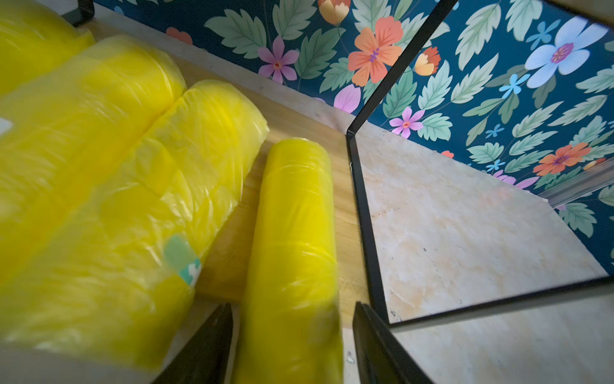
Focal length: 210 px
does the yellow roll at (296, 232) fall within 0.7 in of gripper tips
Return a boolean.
false
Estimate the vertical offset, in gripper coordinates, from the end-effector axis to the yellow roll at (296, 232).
up by 0.9 in
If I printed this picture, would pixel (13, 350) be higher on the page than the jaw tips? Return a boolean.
false
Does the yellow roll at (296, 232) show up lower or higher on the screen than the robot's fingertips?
higher
